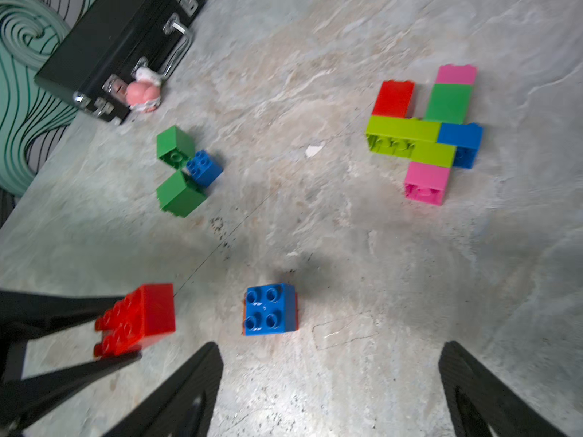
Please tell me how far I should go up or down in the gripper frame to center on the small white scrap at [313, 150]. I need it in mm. up by 23 millimeters
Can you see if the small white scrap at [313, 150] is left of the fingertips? yep
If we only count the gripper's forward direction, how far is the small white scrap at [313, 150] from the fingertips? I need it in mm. 226 millimeters
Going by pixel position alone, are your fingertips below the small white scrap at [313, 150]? yep
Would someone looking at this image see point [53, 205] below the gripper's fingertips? nope
